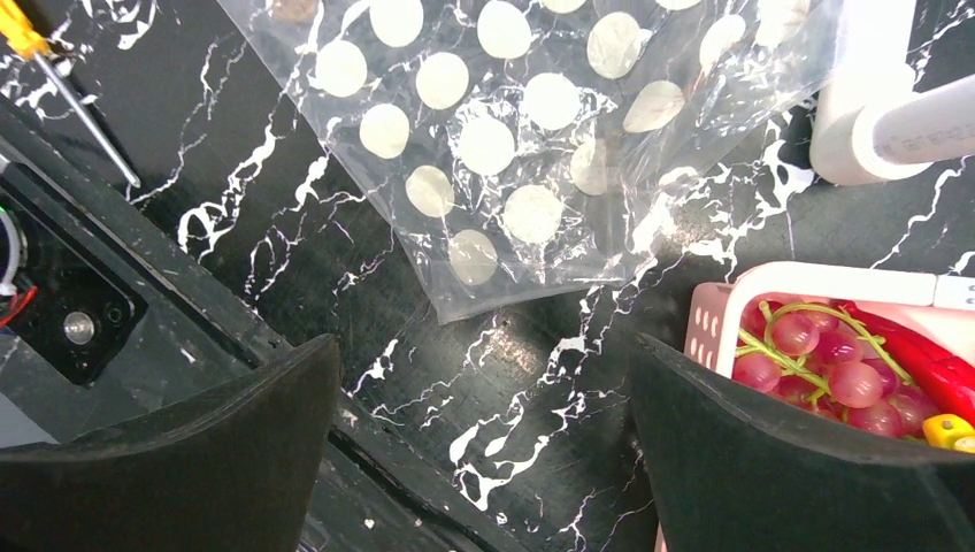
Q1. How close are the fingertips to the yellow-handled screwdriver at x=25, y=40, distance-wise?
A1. roughly 332 millimeters

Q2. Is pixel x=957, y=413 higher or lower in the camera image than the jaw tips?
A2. lower

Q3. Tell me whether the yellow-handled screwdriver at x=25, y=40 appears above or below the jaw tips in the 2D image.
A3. above

